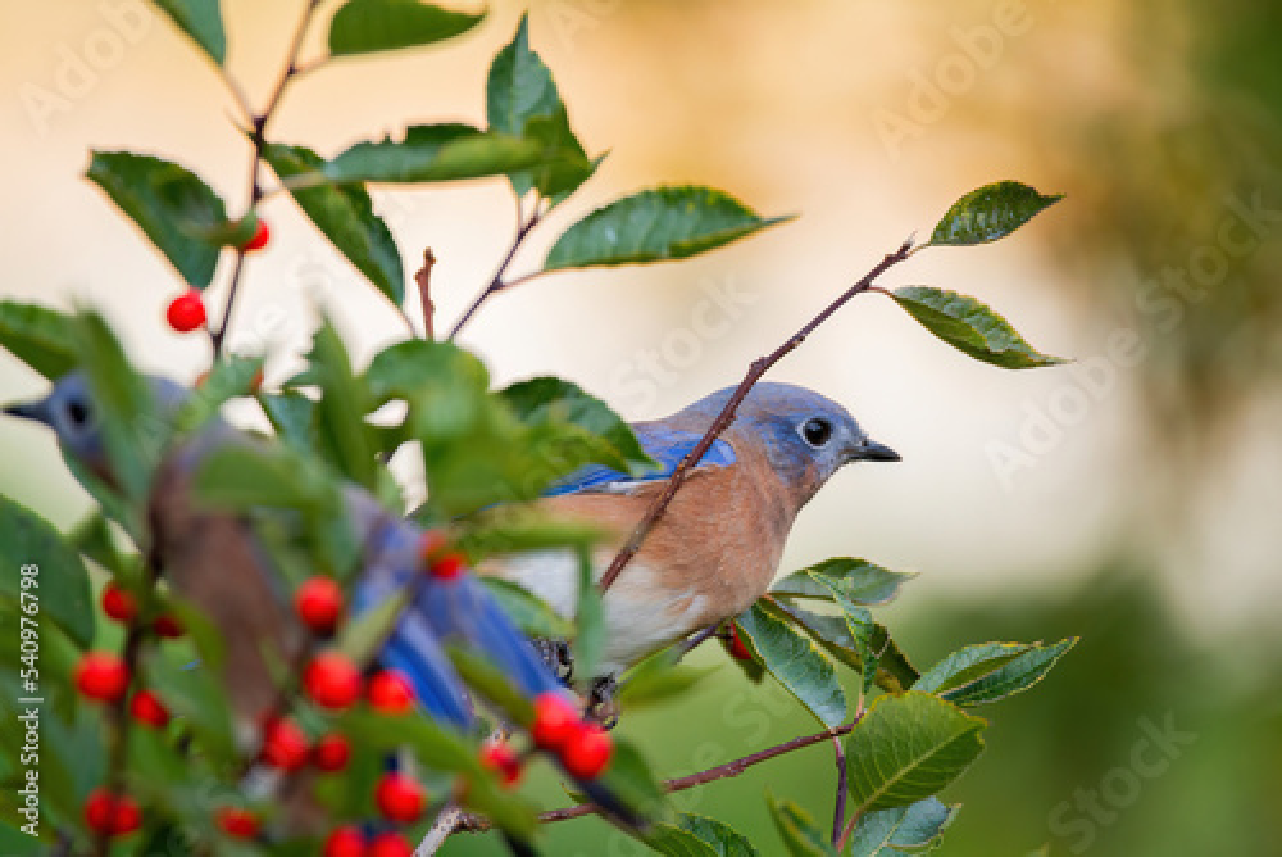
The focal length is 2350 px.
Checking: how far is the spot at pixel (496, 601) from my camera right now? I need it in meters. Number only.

0.49

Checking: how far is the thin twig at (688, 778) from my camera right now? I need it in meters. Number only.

0.61

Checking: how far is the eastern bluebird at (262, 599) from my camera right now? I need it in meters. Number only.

0.49

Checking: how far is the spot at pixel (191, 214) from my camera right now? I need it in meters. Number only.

0.50

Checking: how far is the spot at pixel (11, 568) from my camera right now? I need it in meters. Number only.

0.49

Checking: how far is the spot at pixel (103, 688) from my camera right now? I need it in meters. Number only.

0.44

